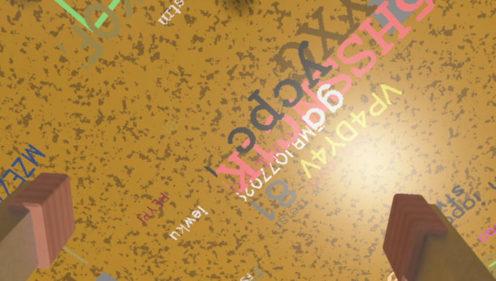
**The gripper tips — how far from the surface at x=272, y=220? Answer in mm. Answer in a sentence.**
Right now, the surface at x=272, y=220 is 118 millimetres from the gripper tips.

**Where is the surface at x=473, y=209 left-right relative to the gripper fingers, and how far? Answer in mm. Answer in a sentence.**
Relative to the jaws, the side-to-side position of the surface at x=473, y=209 is 119 millimetres right.

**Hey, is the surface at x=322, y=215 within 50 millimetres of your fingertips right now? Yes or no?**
no

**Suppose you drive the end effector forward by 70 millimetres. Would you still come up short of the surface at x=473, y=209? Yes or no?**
yes

